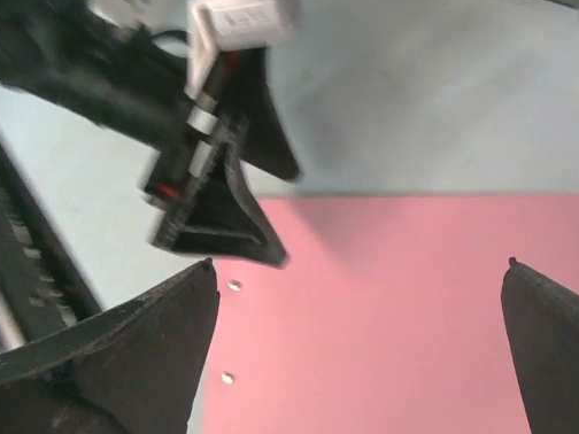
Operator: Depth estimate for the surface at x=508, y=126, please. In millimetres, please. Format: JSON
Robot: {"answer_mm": 383}
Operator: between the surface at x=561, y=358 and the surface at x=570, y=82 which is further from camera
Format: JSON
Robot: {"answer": "surface at x=570, y=82"}
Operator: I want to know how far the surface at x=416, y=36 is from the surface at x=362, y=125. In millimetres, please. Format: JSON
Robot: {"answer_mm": 96}
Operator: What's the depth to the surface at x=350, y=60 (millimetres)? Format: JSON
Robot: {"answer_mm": 441}
